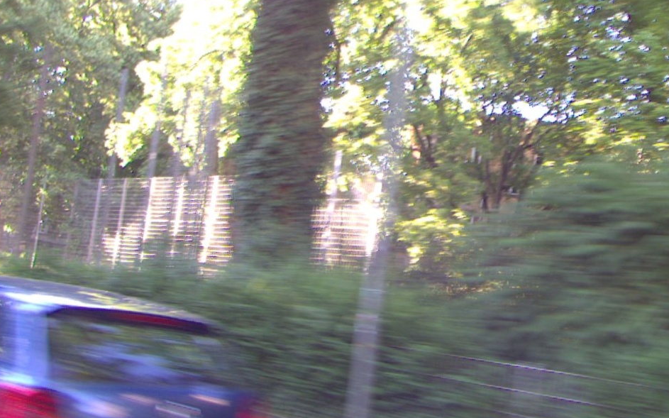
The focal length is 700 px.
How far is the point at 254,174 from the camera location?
10.3 metres

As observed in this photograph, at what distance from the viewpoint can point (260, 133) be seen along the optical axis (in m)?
10.6

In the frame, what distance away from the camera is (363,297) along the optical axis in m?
7.38

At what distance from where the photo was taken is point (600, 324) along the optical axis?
20.0 feet

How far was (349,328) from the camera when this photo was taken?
6.57 m

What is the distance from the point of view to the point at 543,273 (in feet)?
20.7

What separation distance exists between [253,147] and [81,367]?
7.11 m

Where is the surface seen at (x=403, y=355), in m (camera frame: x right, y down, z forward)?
(0.64, 1.33, 6.55)

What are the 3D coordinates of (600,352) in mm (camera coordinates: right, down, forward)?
(2369, 1208, 5905)

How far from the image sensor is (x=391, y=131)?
6.77 meters

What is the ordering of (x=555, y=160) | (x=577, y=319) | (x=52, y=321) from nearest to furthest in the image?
1. (x=52, y=321)
2. (x=577, y=319)
3. (x=555, y=160)

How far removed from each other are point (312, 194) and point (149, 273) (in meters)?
2.48

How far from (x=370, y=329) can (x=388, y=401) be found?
678 millimetres

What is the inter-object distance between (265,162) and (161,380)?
21.5 ft

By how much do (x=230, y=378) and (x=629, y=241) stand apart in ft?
12.7

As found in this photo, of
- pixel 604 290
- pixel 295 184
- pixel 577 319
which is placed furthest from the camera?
pixel 295 184

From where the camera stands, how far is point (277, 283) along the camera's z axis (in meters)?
8.09

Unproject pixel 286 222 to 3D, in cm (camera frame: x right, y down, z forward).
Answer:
(-66, 20, 1027)

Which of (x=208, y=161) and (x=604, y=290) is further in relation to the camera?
(x=208, y=161)

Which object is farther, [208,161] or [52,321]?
[208,161]

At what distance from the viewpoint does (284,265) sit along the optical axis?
868 centimetres

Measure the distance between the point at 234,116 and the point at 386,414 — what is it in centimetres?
613

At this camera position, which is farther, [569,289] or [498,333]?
[498,333]
